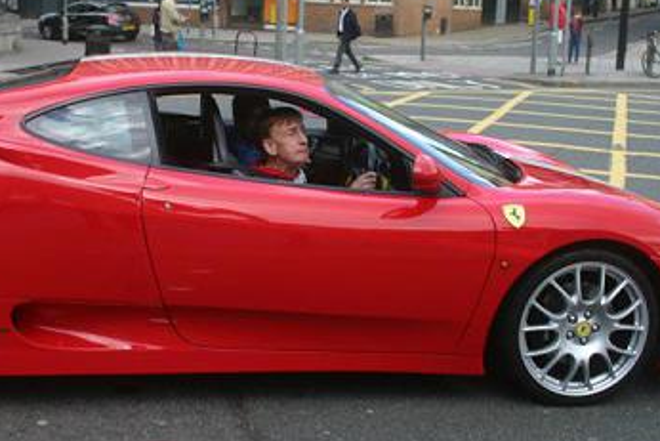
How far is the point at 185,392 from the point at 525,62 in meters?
27.5

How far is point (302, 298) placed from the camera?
3931mm

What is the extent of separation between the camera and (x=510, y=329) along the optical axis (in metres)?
4.13

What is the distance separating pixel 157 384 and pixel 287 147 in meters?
1.14

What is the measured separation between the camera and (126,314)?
3869mm

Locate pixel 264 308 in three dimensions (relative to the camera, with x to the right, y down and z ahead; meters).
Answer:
(-0.25, 0.33, 3.93)

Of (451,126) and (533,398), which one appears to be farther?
(451,126)

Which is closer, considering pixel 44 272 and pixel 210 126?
pixel 44 272

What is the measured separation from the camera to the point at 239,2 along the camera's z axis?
52317 millimetres

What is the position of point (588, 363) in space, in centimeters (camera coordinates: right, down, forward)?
(102, 56, 423)

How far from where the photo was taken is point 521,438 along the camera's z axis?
12.9 feet

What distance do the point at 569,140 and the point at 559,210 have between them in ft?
28.4

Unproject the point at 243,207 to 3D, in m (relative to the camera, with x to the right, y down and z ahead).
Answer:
(-0.33, -0.05, 3.86)

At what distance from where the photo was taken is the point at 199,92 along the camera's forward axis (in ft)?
13.8

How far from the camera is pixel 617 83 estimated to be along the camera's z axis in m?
23.3

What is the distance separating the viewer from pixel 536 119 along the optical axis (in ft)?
48.9

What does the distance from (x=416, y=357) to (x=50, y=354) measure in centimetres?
142

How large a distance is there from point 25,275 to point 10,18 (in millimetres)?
22809

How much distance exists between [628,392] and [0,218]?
8.69ft

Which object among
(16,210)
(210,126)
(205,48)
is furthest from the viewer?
(205,48)

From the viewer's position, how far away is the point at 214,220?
12.5 feet

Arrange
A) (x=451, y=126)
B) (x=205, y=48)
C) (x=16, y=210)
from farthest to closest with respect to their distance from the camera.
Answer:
(x=205, y=48)
(x=451, y=126)
(x=16, y=210)

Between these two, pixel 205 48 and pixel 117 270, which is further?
pixel 205 48
